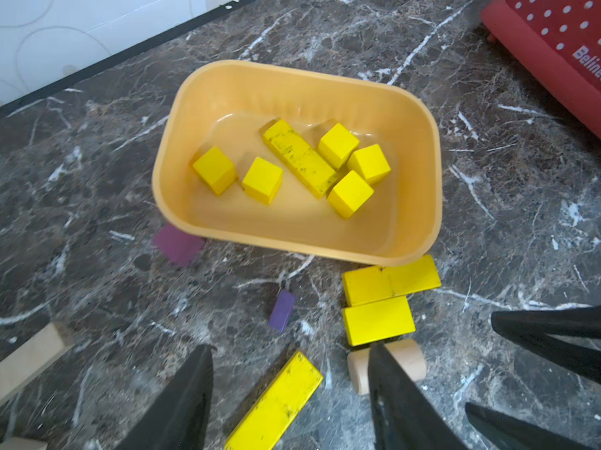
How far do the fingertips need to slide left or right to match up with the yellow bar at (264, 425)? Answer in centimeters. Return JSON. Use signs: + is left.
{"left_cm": 2.1}
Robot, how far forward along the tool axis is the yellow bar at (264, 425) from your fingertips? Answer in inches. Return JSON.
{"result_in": 2.4}
